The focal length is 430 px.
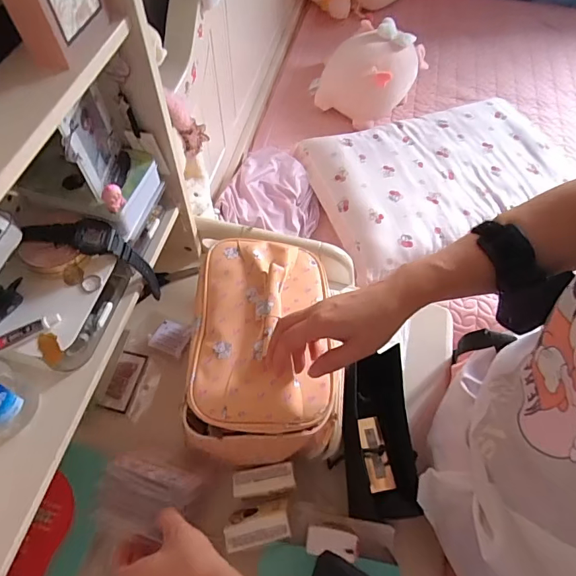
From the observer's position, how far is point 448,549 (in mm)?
450

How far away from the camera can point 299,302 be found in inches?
19.79

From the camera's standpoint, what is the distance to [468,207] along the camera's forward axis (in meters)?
1.002

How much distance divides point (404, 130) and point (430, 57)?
0.427 meters

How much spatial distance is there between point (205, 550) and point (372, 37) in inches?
47.30

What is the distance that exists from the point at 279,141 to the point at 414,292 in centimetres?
90.2

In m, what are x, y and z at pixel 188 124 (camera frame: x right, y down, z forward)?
(-0.150, -0.248, 0.622)

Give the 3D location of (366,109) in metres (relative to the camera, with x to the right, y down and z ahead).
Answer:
(0.218, -0.497, 1.137)

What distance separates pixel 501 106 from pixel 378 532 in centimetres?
113.9

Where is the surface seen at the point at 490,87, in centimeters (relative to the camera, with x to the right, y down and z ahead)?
(65.1, -64.7, 131.3)

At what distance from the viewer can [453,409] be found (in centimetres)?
46.6

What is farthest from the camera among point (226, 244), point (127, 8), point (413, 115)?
point (413, 115)

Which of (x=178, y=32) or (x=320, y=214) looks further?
(x=320, y=214)

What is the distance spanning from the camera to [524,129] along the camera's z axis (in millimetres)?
1140

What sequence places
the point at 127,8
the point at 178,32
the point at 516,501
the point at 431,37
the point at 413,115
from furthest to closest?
the point at 431,37, the point at 413,115, the point at 178,32, the point at 127,8, the point at 516,501

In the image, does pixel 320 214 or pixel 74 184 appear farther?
pixel 320 214

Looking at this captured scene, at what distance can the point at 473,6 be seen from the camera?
1.451 metres

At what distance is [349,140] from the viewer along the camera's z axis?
106.2 centimetres

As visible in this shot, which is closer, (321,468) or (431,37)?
(321,468)

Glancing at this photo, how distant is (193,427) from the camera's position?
45.0 centimetres

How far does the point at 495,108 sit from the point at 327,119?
0.472 meters

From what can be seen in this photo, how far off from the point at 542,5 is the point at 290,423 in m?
1.816

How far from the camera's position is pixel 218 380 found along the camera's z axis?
442mm
